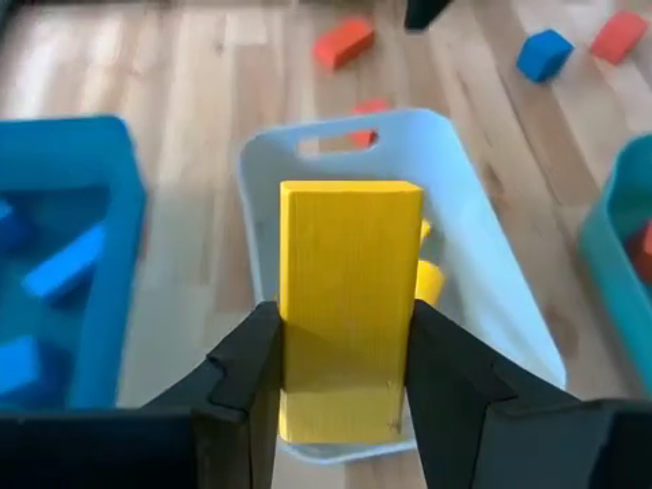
Q1. To bring the blue block at <548, 49> to the yellow block at <348, 219>, is the motion to the right or to the left in the image?
A1. Left

Q2. Would carrying the blue block at <548, 49> to the yellow block at <348, 219> move it farther from the camera or closer to the camera?
A2. Closer

Q3. With fingers that open to 0.02 metres, is the blue block at <548, 49> narrow enough for the gripper to close around it? Write 1 for yes and 0 for no.
A3. 0

